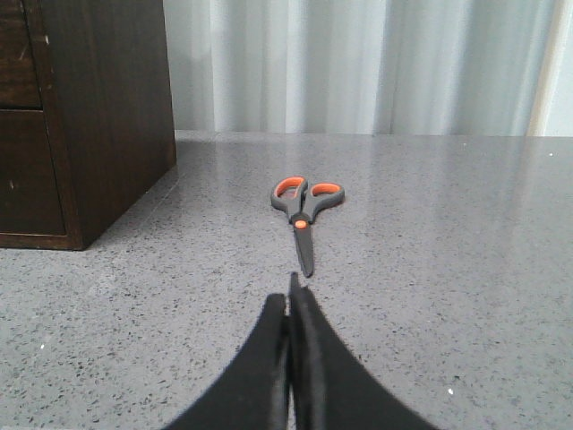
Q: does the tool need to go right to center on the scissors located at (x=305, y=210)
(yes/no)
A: yes
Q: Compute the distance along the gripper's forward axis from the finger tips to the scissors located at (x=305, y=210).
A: approx. 0.300 meters
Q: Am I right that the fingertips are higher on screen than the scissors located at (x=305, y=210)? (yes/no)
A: no
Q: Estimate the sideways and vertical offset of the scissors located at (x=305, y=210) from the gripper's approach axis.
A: right by 0.016 meters, down by 0.085 meters
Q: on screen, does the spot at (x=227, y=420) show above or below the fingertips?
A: below
